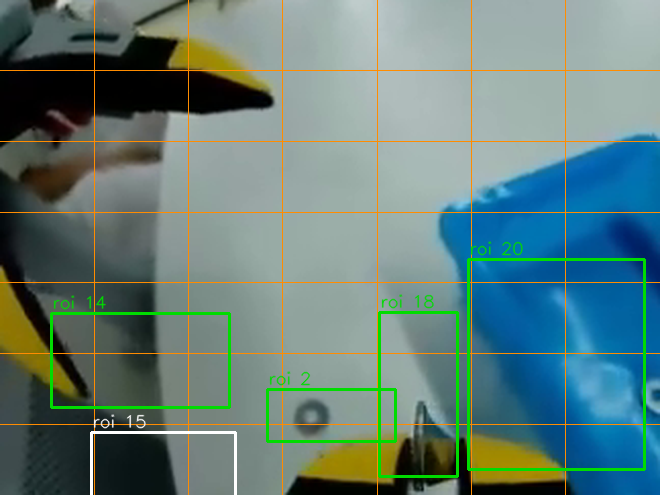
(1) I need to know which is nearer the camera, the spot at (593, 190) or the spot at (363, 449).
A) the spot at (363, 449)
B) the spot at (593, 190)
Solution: A)
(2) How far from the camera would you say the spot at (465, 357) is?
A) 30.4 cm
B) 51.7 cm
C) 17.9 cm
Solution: C)
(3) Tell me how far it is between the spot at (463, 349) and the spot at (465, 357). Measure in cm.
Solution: 0.4 cm
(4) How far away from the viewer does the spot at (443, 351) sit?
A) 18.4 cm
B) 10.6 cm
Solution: A)
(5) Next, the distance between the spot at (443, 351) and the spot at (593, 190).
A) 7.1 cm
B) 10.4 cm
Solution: B)
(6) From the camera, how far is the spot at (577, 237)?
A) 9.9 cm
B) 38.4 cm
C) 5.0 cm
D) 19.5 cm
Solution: D)
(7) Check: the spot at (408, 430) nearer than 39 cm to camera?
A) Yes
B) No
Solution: A)
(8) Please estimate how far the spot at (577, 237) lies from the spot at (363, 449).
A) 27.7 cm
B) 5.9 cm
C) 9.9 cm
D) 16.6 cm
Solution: D)
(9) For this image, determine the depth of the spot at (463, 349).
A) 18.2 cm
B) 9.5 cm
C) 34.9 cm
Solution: A)
